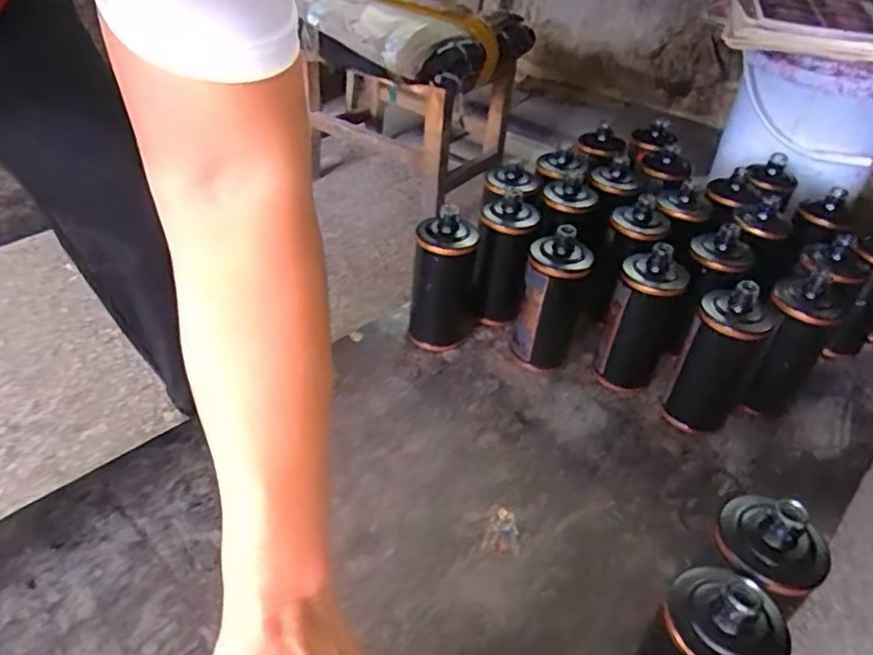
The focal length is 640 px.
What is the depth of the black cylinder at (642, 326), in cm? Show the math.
Endpoints: (665, 242), (621, 391)
Real size ≈ 19.2 cm
Size in the image = √((665 − 621)² + (391 − 242)²) = 155 px
Depth = focal length × real size ÷ size in the image = 640 × 19.2 ÷ 155 = 79.3 cm
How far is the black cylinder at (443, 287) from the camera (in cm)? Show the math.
Endpoints: (449, 204), (438, 352)
Real size ≈ 19.2 cm
Size in the image = √((449 − 438)² + (352 − 204)²) = 148 px
Depth = focal length × real size ÷ size in the image = 640 × 19.2 ÷ 148 = 83.0 cm
